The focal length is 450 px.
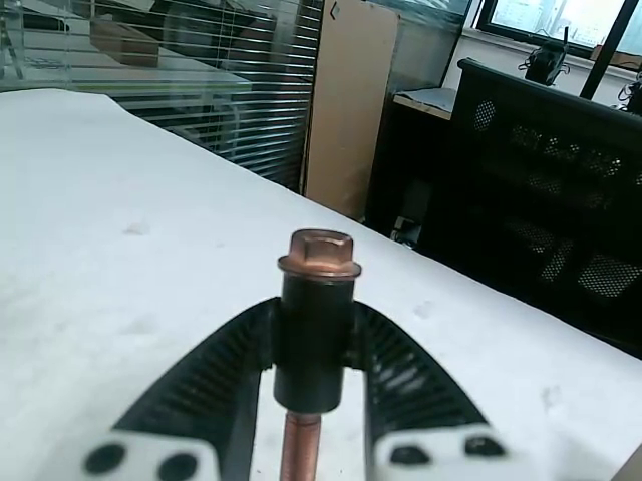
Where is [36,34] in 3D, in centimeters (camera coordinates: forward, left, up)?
(70.4, 45.8, 32.3)

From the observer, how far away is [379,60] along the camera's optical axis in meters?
1.246

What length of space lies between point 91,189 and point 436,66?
1536 mm

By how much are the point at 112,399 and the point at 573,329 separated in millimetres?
378

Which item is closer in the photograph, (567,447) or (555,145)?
(567,447)

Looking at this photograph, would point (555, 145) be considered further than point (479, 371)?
Yes

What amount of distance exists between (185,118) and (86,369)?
2.785ft

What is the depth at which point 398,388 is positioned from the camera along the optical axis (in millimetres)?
95

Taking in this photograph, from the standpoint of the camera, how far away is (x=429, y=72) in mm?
1666

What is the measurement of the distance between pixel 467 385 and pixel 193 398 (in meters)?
0.263

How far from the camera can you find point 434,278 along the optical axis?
433 millimetres

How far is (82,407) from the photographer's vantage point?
22.3cm

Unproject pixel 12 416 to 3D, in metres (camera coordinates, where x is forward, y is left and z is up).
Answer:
(0.209, 0.148, -0.082)

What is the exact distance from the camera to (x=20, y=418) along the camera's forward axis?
210 mm

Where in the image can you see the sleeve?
[312, 347]

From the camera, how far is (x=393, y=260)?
0.445 metres

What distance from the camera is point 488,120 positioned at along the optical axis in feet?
1.688

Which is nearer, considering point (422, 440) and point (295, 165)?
point (422, 440)
